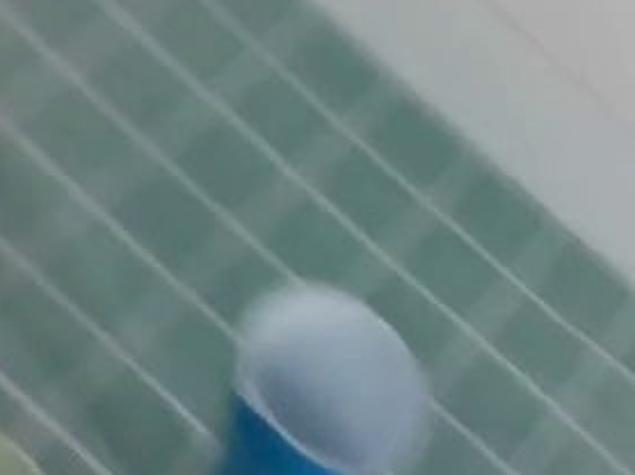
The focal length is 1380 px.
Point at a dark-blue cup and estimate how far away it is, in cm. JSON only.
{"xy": [327, 416], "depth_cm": 41.2}
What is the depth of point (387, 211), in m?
0.608
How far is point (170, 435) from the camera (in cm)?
51.2
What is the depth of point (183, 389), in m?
0.524
